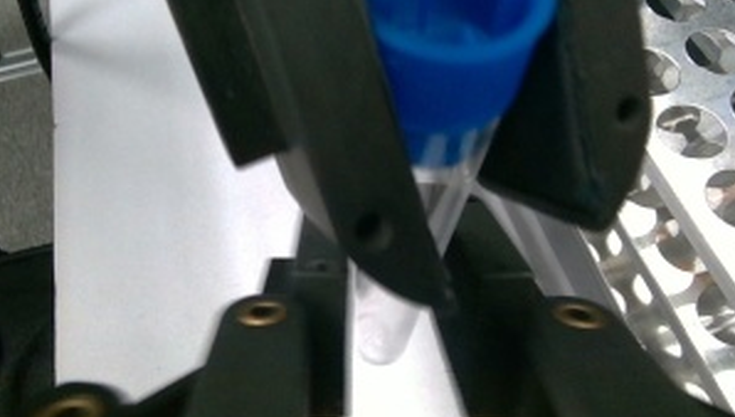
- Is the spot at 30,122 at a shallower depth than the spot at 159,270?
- No.
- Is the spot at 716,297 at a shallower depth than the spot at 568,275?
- Yes.
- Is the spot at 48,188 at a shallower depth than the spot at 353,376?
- No.
